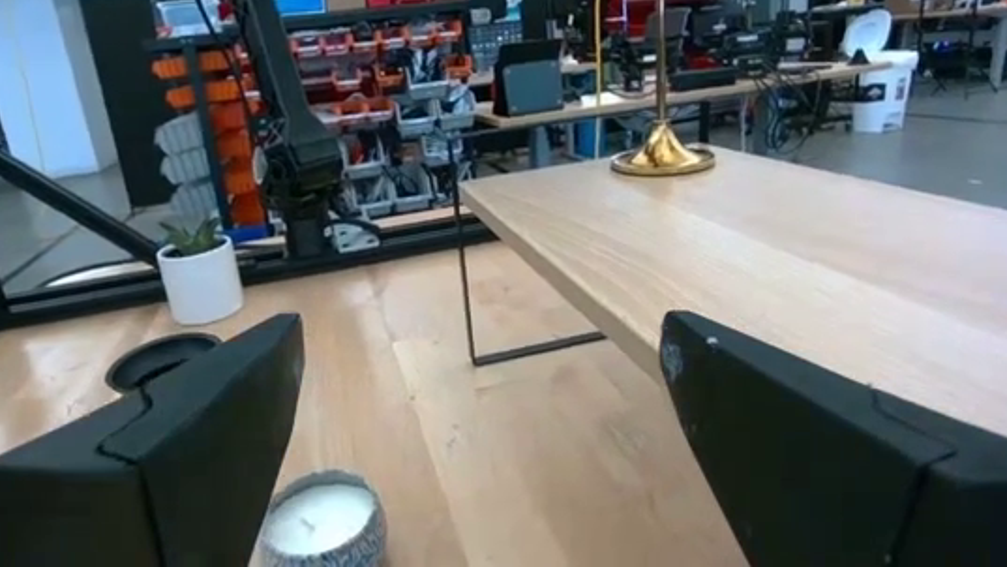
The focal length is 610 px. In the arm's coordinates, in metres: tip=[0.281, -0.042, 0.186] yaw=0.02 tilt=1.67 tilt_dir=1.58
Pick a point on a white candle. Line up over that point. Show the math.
White candle: at (319, 521)
Spot straight below the gripper: below the picture
Error right in the picture ≈ -0.081 m
Error up in the picture ≈ 0.147 m
Picture right, in the arm's axes = (cos(yaw), sin(yaw)) = (cos(0.02), sin(0.02)) = (1.000, 0.020)
Picture up, in the arm's axes = (-sin(yaw), cos(yaw)) = (-0.020, 1.000)
Move = error right × picture right + error up × picture up = -0.081 × (1.000, 0.020) + 0.147 × (-0.020, 1.000) = (-0.084, 0.145) m
Goal = tip + move = (0.281, -0.042) + (-0.084, 0.145) = (0.197, 0.103) m
Distance to move = √((-0.084)² + 0.145²) = 0.168 m
Lined up to begin with (within 0.02 m)? 0.168 ≥ 0.02, so no
